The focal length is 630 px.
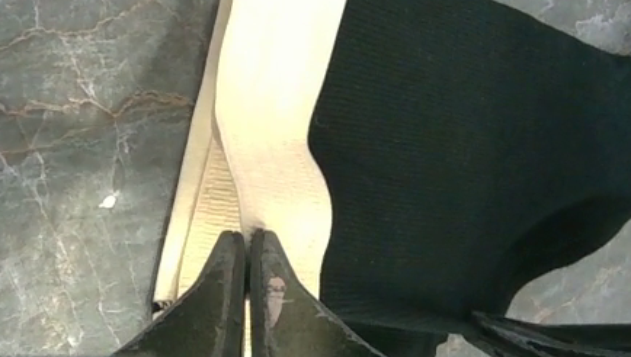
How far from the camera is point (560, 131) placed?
293 millimetres

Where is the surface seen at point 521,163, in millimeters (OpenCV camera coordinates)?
(88, -7, 280)

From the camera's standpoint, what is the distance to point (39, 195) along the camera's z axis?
0.165 metres

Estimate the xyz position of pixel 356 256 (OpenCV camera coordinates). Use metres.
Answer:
(0.015, 0.029, 0.235)

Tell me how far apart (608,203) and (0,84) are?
292 millimetres

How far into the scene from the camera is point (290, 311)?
0.095 m

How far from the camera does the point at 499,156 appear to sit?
269 millimetres

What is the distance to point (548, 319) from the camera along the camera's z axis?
1.142 ft

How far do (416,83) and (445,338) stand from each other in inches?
4.91

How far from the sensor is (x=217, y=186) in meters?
0.192

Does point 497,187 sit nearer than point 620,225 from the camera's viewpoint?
Yes

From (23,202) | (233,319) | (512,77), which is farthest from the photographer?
(512,77)

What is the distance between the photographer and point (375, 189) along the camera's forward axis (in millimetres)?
232

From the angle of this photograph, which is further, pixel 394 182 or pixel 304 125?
pixel 394 182

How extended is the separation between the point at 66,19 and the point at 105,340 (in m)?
0.097

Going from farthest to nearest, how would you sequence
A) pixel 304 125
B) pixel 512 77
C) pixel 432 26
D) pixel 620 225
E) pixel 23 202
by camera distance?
pixel 620 225 → pixel 512 77 → pixel 432 26 → pixel 304 125 → pixel 23 202

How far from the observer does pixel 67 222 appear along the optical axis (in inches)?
6.77

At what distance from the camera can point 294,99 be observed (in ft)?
0.649

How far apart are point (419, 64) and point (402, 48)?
0.43 inches

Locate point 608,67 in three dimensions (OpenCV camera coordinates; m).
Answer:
(0.136, -0.052, 0.304)

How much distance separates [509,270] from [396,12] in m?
0.141

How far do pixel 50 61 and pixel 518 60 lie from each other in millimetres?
186
